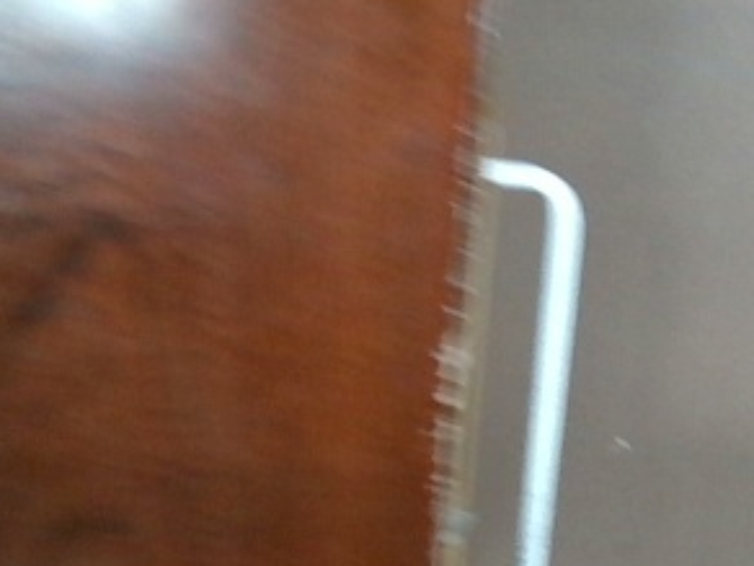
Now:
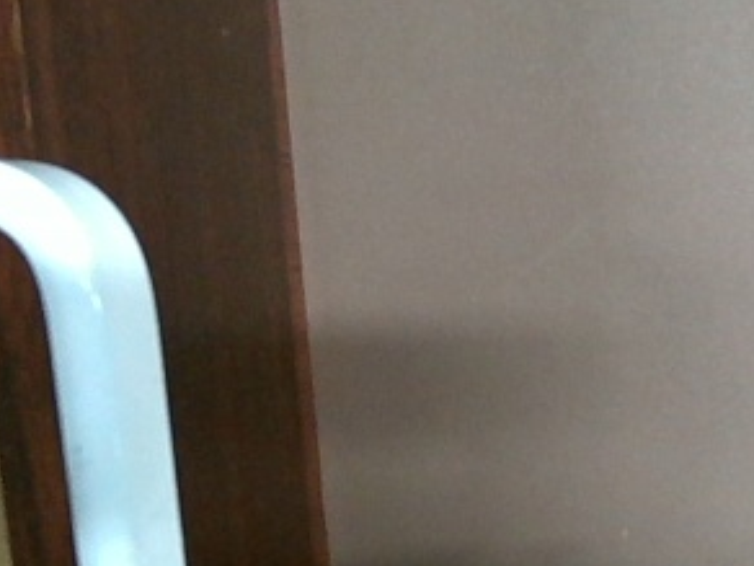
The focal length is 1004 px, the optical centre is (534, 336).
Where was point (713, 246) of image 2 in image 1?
[710, 215]
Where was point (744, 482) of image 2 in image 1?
[706, 337]
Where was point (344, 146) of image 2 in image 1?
[523, 131]
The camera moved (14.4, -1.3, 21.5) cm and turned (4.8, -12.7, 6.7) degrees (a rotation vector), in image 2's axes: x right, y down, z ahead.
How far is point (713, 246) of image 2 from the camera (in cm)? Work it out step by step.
In image 1: (710, 215)
Lens distortion: small
Corrected for the turn = (710, 215) rotated by (-4.8, 12.7, -6.7) degrees = (938, 260)
Parallax in x = 938 - 713 = 225 px
Pixels from centre = 938 - 534 = 404 px
Depth = (focal length * move right - pixels from centre * move ahead) / parallax = (1004 * 14.4 - 404 * 21.5) / 225 = (14457.6 - 8686) / 225 = 5771.6 / 225 = 25.7 cm
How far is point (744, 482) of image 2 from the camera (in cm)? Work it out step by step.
In image 1: (706, 337)
Lens distortion: small
Corrected for the turn = (706, 337) rotated by (-4.8, 12.7, -6.7) degrees = (953, 389)
Parallax in x = 953 - 744 = 209 px
Pixels from centre = 953 - 534 = 419 px
Depth = (focal length * move right - pixels from centre * move ahead) / parallax = (1004 * 14.4 - 419 * 21.5) / 209 = (14457.6 - 9008.5) / 209 = 5449.1 / 209 = 26.1 cm
